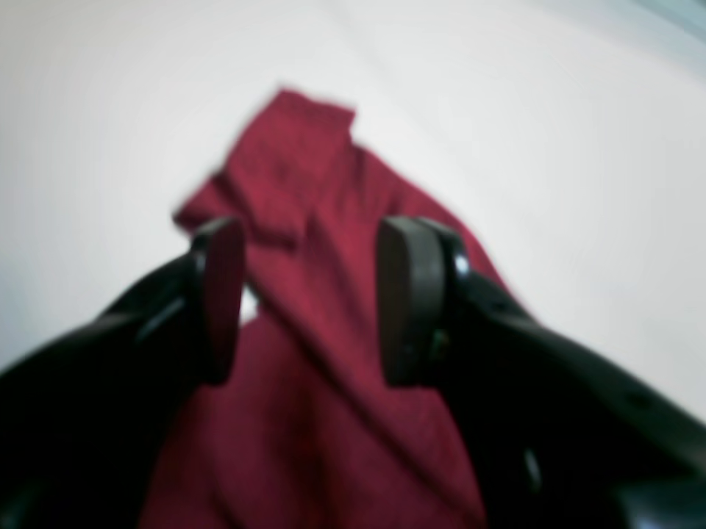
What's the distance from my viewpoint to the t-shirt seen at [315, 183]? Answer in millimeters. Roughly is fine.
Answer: approximately 217 mm
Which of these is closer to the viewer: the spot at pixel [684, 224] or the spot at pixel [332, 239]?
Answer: the spot at pixel [332, 239]
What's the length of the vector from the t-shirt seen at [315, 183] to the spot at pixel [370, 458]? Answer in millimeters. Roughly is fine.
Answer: approximately 138 mm
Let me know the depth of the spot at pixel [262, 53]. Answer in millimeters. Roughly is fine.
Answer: approximately 249 mm
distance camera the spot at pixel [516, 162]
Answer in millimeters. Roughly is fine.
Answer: approximately 251 mm
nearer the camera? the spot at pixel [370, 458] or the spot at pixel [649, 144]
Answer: the spot at pixel [370, 458]
